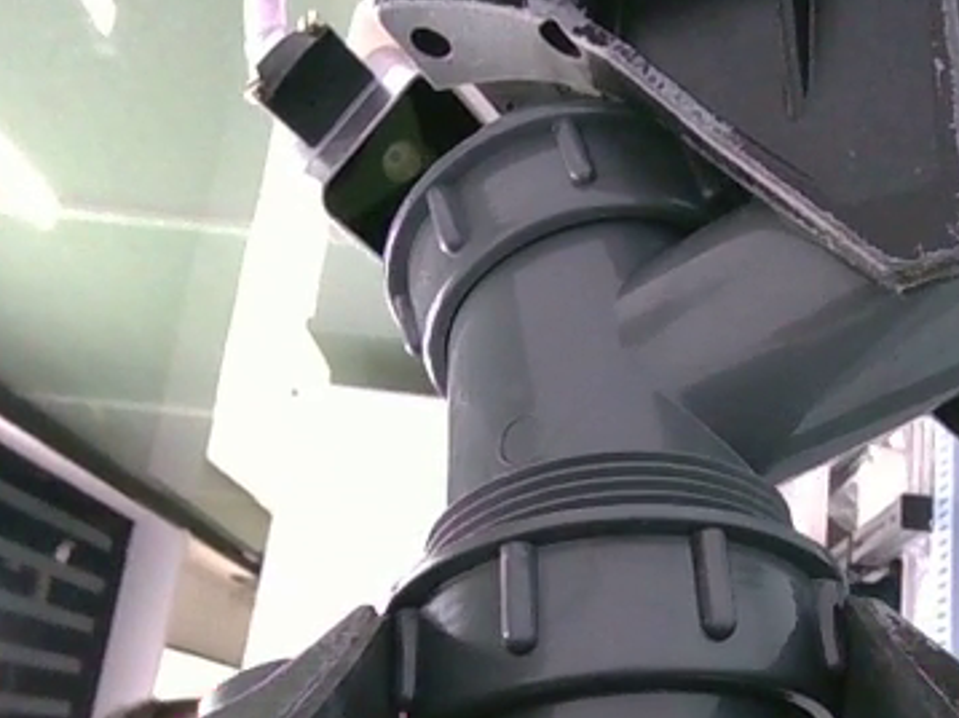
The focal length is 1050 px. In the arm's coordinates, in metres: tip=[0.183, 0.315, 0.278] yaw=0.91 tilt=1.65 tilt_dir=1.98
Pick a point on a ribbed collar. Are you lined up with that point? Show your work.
Ribbed collar: pixel (622, 612)
Spot straight below the gripper: right of the picture
Error right in the picture ≈ 0.007 m, after correcting for the viewing angle (in raw pixels, the point is left of the landing spot)
Error up in the picture ≈ -0.019 m
Picture right, in the arm's axes = (cos(yaw), sin(yaw)) = (cos(0.91), sin(0.91)) = (0.614, 0.790)
Picture up, in the arm's axes = (-sin(yaw), cos(yaw)) = (-0.790, 0.614)
Move = error right × picture right + error up × picture up = 0.007 × (0.614, 0.790) + (-0.019) × (-0.790, 0.614) = (0.019, -0.006) m
Goal = tip + move = (0.183, 0.315) + (0.019, -0.006) = (0.202, 0.309) m
Distance to move = √(0.019² + (-0.006)²) = 0.01992 m
Lined up (within 0.02 m)? 0.01992 < 0.02, so yes
